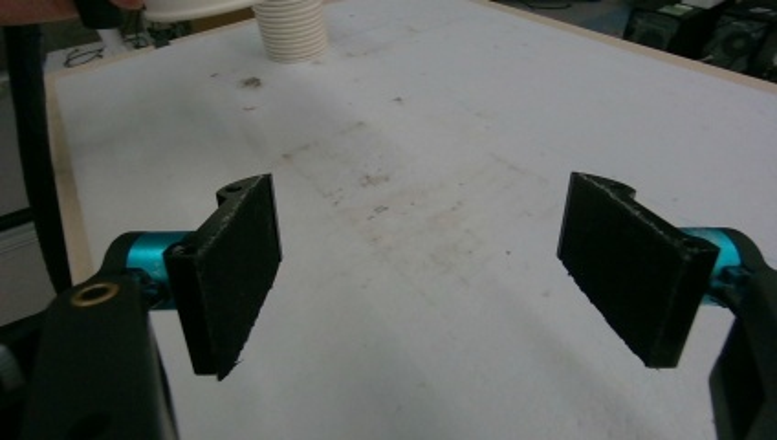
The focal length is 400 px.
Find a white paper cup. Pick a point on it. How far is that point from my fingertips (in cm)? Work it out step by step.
Where the fingertips would meet: at (419, 242), depth ≈ 11.2 cm
White paper cup: at (290, 19), depth ≈ 40.7 cm
Forward = object depth − fingertip depth = 40.7 − 11.2 = 29.5 cm
Right of the fingertips ≈ -10.9 cm
Down from the fingertips ≈ -21.2 cm
Straight-line distance = √(forward² + right² + down²) = √(29.5² + (-10.9)² + (-21.2)²) = 37.9 cm
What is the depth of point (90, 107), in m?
0.387
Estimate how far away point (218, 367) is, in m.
0.076
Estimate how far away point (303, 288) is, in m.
0.216
